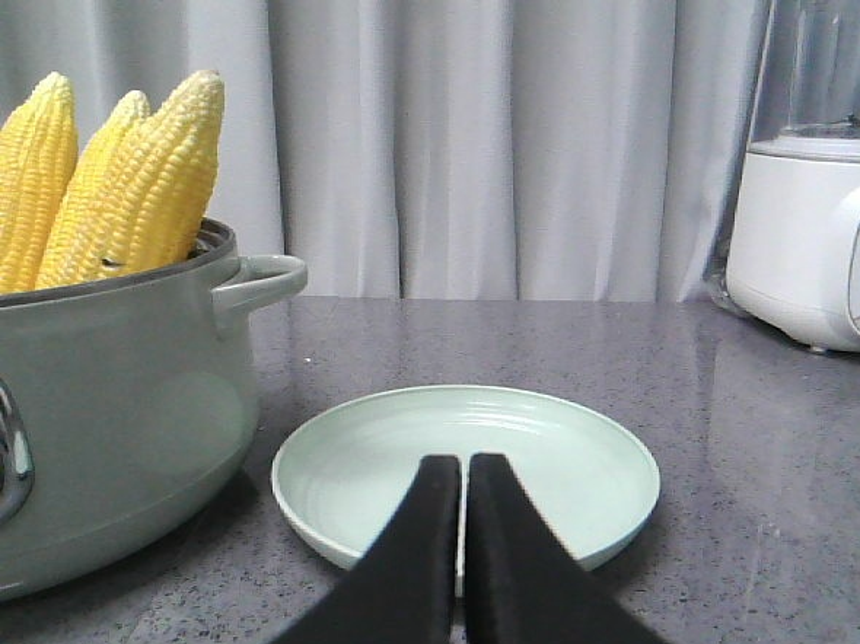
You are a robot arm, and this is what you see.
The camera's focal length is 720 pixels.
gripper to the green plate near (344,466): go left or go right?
left
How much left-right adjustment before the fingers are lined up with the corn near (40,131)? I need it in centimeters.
23.9 cm to the left
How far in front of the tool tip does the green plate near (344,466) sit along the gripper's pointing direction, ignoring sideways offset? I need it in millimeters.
242 mm
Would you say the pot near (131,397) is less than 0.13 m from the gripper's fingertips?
no
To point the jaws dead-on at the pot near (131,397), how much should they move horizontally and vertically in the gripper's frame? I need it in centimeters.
13.3 cm to the left, 6.0 cm down
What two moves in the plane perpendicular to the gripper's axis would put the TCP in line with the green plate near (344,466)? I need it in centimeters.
6.5 cm to the left, 14.3 cm down
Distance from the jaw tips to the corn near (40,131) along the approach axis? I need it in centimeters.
32.8 cm
